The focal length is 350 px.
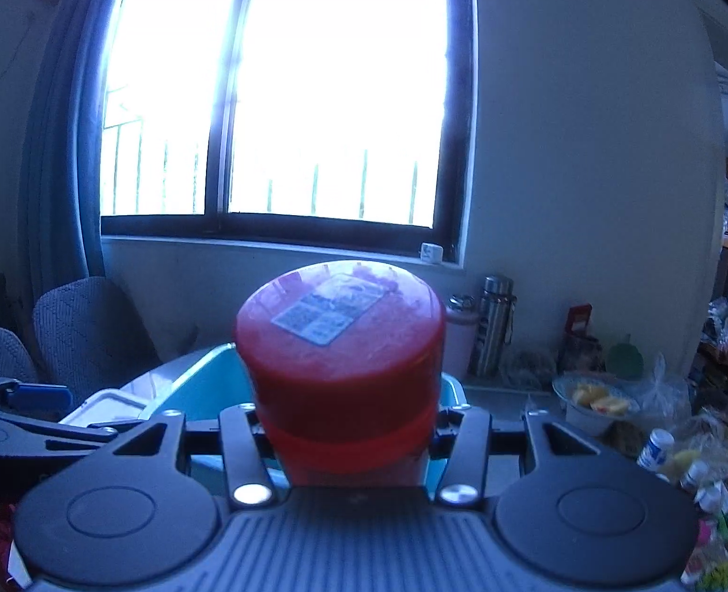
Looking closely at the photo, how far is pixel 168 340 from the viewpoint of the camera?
3.279 ft

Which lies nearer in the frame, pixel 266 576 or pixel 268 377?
pixel 266 576

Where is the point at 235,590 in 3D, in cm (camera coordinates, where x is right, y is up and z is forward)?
(-1.7, -3.8, 3.1)

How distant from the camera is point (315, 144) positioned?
963mm

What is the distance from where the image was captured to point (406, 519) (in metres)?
0.049

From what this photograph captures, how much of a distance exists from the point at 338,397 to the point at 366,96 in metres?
1.028

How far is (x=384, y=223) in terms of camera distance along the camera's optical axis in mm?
962

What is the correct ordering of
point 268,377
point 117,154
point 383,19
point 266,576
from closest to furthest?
point 266,576
point 268,377
point 383,19
point 117,154

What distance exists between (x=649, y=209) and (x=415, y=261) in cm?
65.8

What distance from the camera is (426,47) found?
0.830 m

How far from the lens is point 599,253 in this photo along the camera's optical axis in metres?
0.725

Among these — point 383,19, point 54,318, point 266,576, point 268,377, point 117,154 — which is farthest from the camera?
point 117,154

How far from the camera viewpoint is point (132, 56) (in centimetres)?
90.7

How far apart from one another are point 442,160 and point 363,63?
0.382 metres

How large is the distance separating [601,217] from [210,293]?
1056 millimetres

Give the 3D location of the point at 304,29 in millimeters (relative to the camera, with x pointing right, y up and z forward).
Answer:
(-177, 823, 846)

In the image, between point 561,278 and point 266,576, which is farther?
point 561,278

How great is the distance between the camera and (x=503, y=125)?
2.309 feet

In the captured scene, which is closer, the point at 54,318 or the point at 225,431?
the point at 225,431

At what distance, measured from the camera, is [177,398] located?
0.324m

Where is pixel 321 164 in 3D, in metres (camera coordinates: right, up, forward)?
(-0.121, 0.384, 0.979)

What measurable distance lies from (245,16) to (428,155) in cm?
73.8

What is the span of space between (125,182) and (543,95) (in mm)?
1389
